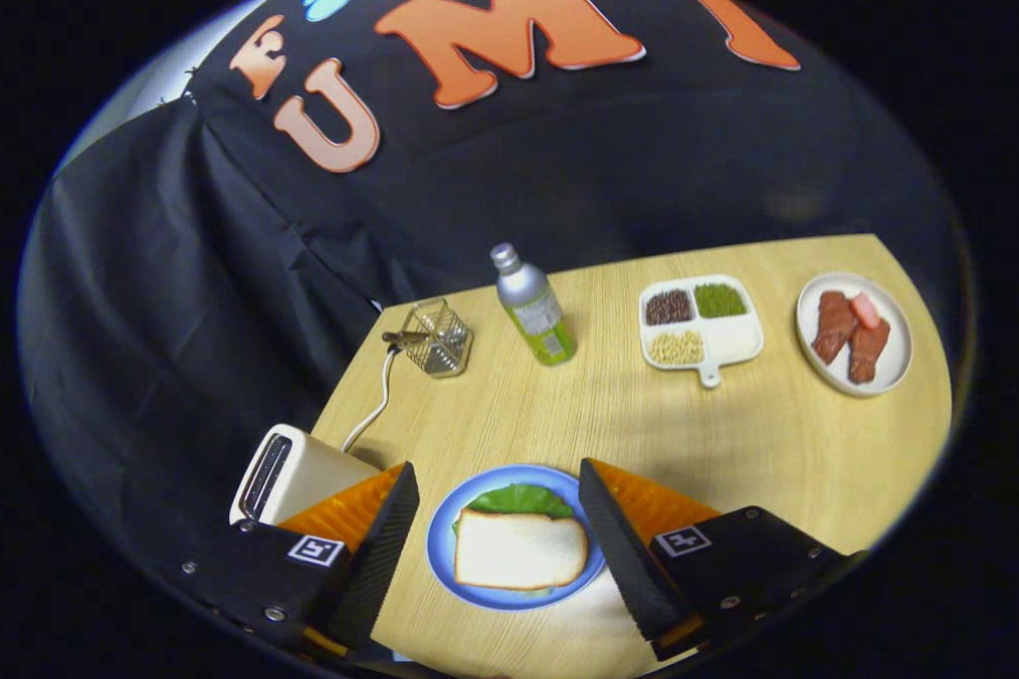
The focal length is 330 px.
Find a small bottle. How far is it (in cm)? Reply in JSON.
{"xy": [528, 297], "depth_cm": 36.5}
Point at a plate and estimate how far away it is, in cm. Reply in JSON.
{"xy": [550, 478], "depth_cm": 30.7}
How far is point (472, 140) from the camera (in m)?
0.47
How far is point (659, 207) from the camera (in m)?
0.45
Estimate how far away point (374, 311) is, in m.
1.03
